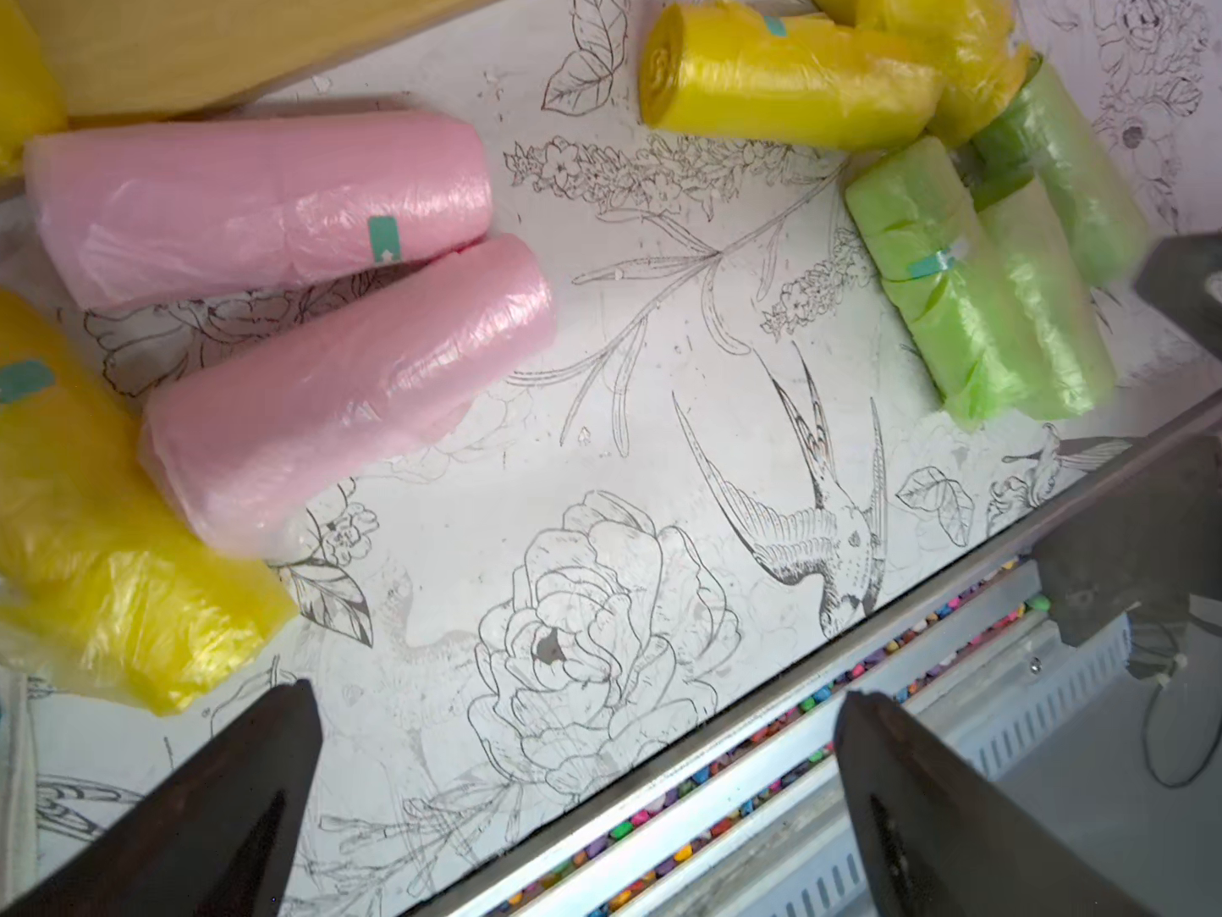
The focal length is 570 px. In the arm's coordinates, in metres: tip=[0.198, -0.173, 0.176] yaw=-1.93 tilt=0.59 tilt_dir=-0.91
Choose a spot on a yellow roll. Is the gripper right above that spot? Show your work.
Yellow roll: at (58, 499)
Where the gripper would land: (455, 531)
Offset right in the image ≈ -0.122 m
Offset up in the image ≈ 0.024 m
Image right, in the arm's axes = (cos(yaw), sin(yaw)) = (cos(-1.93), sin(-1.93)) = (-0.352, -0.936)
Image up, in the arm's axes = (-sin(yaw), cos(yaw)) = (0.936, -0.352)
Move = offset right · image right + offset up · image up = -0.122 · (-0.352, -0.936) + 0.024 · (0.936, -0.352) = (0.065, 0.106) m
Goal = tip + move = (0.198, -0.173) + (0.065, 0.106) = (0.263, -0.067) m
Length of the move = √(0.065² + 0.106²) = 0.124 m
Lined up (within 0.02 m)? 0.124 ≥ 0.02, so no
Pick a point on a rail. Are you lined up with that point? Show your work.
Rail: at (763, 764)
Where the gripper would land: (455, 531)
Offset right in the image ≈ 0.165 m
Offset up in the image ≈ -0.129 m
Image right, in the arm's axes = (cos(yaw), sin(yaw)) = (cos(-1.93), sin(-1.93)) = (-0.352, -0.936)
Image up, in the arm's axes = (-sin(yaw), cos(yaw)) = (0.936, -0.352)
Move = offset right · image right + offset up · image up = 0.165 · (-0.352, -0.936) + (-0.129) · (0.936, -0.352) = (-0.179, -0.109) m
Goal = tip + move = (0.198, -0.173) + (-0.179, -0.109) = (0.019, -0.282) m
Length of the move = √((-0.179)² + (-0.109)²) = 0.210 m
Lined up (within 0.02 m)? 0.210 ≥ 0.02, so no
